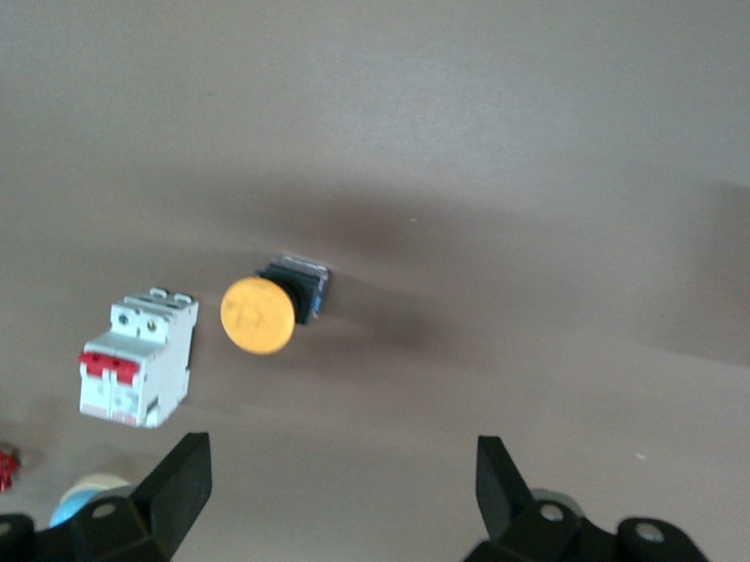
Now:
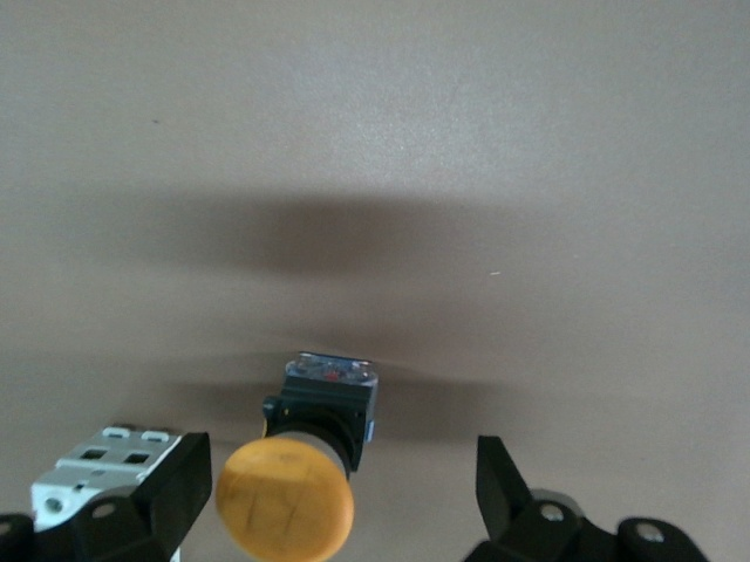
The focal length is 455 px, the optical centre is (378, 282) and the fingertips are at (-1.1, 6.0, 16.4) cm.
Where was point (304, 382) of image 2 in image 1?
[281, 268]
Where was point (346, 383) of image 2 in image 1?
[307, 274]
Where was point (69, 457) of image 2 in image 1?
[131, 297]
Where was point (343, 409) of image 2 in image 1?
[301, 284]
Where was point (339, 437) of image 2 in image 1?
[294, 293]
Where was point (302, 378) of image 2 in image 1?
[281, 266]
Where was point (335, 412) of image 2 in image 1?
[295, 283]
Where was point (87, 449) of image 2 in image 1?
[141, 296]
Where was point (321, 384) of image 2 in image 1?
[291, 271]
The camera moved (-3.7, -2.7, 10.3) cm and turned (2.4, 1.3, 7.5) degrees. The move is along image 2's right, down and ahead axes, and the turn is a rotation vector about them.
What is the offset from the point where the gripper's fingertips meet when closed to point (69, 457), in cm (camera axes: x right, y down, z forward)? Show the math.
Match in image 1: (131, 297)
Lens distortion: small
Without the rotation = (131, 297) rotated by (-2.4, -1.3, -7.5) degrees = (122, 350)
Shift in y = 350 − 457 = -107 px
Pixels from centre = 350 − 282 = 68 px
Depth = (focal length × move down − pixels from centre × move ahead) ÷ shift = (455 × (-2.7) − 68 × 10.3) ÷ (-107) = (-1228.5 − 700.4) ÷ (-107) = -1928.9 ÷ (-107) = 18.0 cm
Right of the camera ≈ -12.4 cm
Down from the camera ≈ 7.0 cm
From the fingertips = (right, down, depth) − fingertips = (-12.4, 7.0, 18.0) − (-1.1, 6.0, 16.4) = (-11.3, 1.0, 1.6) cm
Is that point where the fingertips would close? no
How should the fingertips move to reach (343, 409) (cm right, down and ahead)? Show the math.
Match in image 1: (301, 284)
Lens distortion: small
Without the rotation = (301, 284) rotated by (-2.4, -1.3, -7.5) degrees = (292, 314)
Shift in y = 314 − 409 = -95 px
Pixels from centre = 314 − 282 = 32 px
Depth = (focal length × move down − pixels from centre × move ahead) ÷ shift = (455 × (-2.7) − 32 × 10.3) ÷ (-95) = (-1228.5 − 329.6) ÷ (-95) = -1558.1 ÷ (-95) = 16.4 cm
Right of the camera = (x − centre x) × depth ÷ focal length = (343 − 378) × 16.4 ÷ 455 = -1.3 cm
Down from the camera = (y − centre y) × depth ÷ focal length = (409 − 282) × 16.4 ÷ 455 = 4.6 cm
From the fingertips = (right, down, depth) − fingertips = (-1.3, 4.6, 16.4) − (-1.1, 6.0, 16.4) = (-0.2, -1.4, 0.0) cm
Is that point where the fingertips would close? maybe
